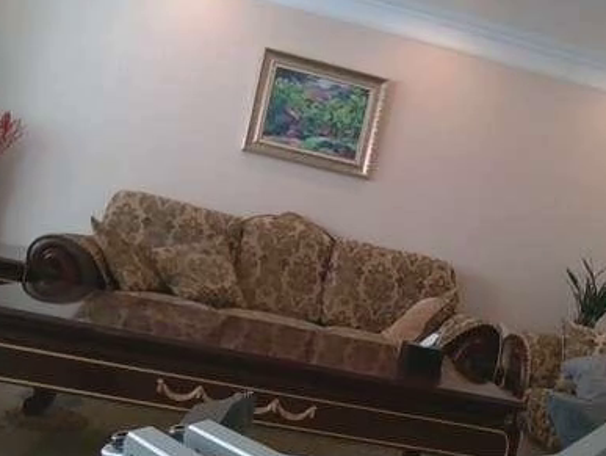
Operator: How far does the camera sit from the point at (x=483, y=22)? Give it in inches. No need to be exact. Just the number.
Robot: 154
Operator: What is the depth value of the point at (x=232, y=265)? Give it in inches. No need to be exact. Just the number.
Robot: 137
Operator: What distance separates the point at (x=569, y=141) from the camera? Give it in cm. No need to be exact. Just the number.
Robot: 393
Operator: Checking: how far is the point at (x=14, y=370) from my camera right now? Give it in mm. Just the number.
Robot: 1732
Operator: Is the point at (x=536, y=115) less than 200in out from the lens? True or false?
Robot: true
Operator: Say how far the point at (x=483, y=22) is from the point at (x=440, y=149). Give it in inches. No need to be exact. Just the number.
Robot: 34
